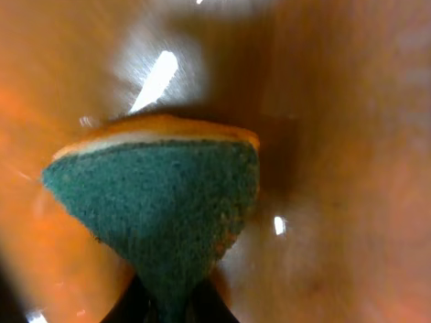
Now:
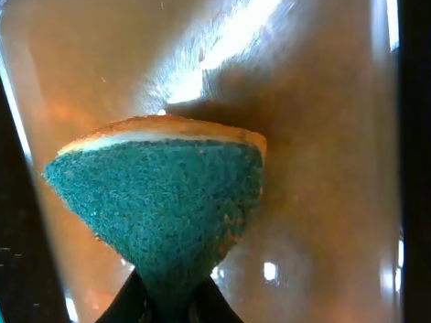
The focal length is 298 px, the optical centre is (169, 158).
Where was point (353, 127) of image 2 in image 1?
[424, 62]
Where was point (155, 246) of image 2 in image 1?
moved
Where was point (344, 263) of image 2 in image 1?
[411, 259]
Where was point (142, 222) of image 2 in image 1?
moved
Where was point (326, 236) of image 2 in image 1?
[383, 228]
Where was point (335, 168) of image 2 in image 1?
[394, 131]
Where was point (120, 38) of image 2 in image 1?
out of view
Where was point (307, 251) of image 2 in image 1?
[357, 250]
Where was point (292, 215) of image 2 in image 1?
[332, 206]
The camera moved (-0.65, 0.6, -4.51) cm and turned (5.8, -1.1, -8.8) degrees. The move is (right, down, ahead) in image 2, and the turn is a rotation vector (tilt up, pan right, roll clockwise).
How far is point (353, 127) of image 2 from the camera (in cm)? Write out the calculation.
In image 1: (424, 62)
Lens distortion: small
Corrected for the turn = (424, 62) rotated by (-5.8, 1.1, 8.8) degrees = (438, 133)
Disparity in x = 438 - 353 = 85 px
Pixels from centre = 438 - 169 = 269 px
Depth = (focal length × move right - pixels from centre × move ahead) / disparity = (298 × (-0.65) - 269 × (-4.51)) / 85 = (-193.7 - (-1213.19)) / 85 = 1019.49 / 85 = 12.0 cm
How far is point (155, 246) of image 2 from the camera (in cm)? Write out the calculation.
In image 1: it moved, so can't triangulate
Depth ≈ 7.0 cm
